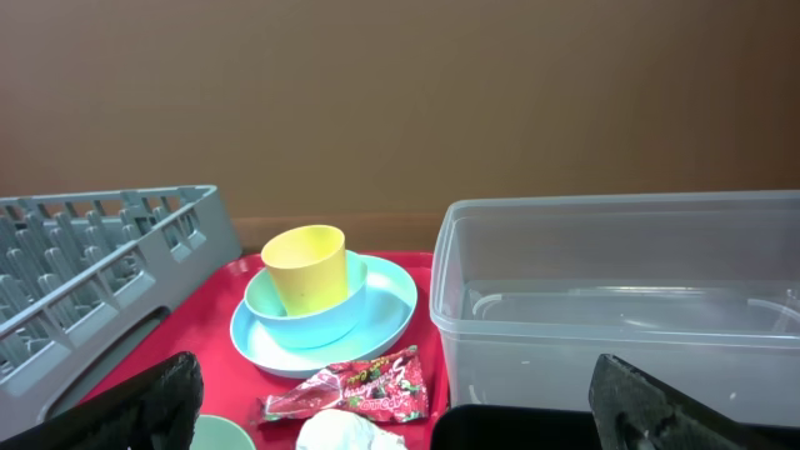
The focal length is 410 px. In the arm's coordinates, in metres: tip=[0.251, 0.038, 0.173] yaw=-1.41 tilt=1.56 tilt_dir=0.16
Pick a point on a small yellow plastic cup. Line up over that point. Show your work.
Small yellow plastic cup: at (313, 283)
Going straight down, the gripper lands: below the picture
Offset right in the picture ≈ -0.085 m
Offset up in the picture ≈ 0.215 m
Picture right, in the arm's axes = (cos(yaw), sin(yaw)) = (cos(-1.41), sin(-1.41)) = (0.160, -0.987)
Picture up, in the arm's axes = (-sin(yaw), cos(yaw)) = (0.987, 0.160)
Move = offset right × picture right + offset up × picture up = -0.085 × (0.160, -0.987) + 0.215 × (0.987, 0.160) = (0.199, 0.118) m
Goal = tip + move = (0.251, 0.038) + (0.199, 0.118) = (0.450, 0.156) m
Distance to move = √(0.199² + 0.118²) = 0.231 m
Lined up before moving (within 0.02 m)? 0.231 ≥ 0.02, so no
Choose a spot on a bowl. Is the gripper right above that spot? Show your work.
Bowl: at (313, 330)
Going straight down, the gripper lands: below the picture
Offset right in the picture ≈ -0.090 m
Offset up in the picture ≈ 0.202 m
Picture right, in the arm's axes = (cos(yaw), sin(yaw)) = (cos(-1.41), sin(-1.41)) = (0.160, -0.987)
Picture up, in the arm's axes = (-sin(yaw), cos(yaw)) = (0.987, 0.160)
Move = offset right × picture right + offset up × picture up = -0.090 × (0.160, -0.987) + 0.202 × (0.987, 0.160) = (0.185, 0.121) m
Goal = tip + move = (0.251, 0.038) + (0.185, 0.121) = (0.436, 0.159) m
Distance to move = √(0.185² + 0.121²) = 0.221 m
Lined up (within 0.02 m)? 0.221 ≥ 0.02, so no
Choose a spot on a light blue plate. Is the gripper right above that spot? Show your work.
Light blue plate: at (293, 363)
Going straight down, the gripper lands: below the picture
Offset right in the picture ≈ -0.110 m
Offset up in the picture ≈ 0.191 m
Picture right, in the arm's axes = (cos(yaw), sin(yaw)) = (cos(-1.41), sin(-1.41)) = (0.160, -0.987)
Picture up, in the arm's axes = (-sin(yaw), cos(yaw)) = (0.987, 0.160)
Move = offset right × picture right + offset up × picture up = -0.110 × (0.160, -0.987) + 0.191 × (0.987, 0.160) = (0.171, 0.139) m
Goal = tip + move = (0.251, 0.038) + (0.171, 0.139) = (0.422, 0.177) m
Distance to move = √(0.171² + 0.139²) = 0.220 m
Lined up (within 0.02 m)? 0.220 ≥ 0.02, so no
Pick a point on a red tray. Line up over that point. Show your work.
Red tray: at (195, 329)
Going straight down, the gripper lands: below the picture
Offset right in the picture ≈ -0.232 m
Offset up in the picture ≈ 0.260 m
Picture right, in the arm's axes = (cos(yaw), sin(yaw)) = (cos(-1.41), sin(-1.41)) = (0.160, -0.987)
Picture up, in the arm's axes = (-sin(yaw), cos(yaw)) = (0.987, 0.160)
Move = offset right × picture right + offset up × picture up = -0.232 × (0.160, -0.987) + 0.260 × (0.987, 0.160) = (0.220, 0.271) m
Goal = tip + move = (0.251, 0.038) + (0.220, 0.271) = (0.471, 0.309) m
Distance to move = √(0.220² + 0.271²) = 0.349 m
Lined up before moving (within 0.02 m)? 0.349 ≥ 0.02, so no
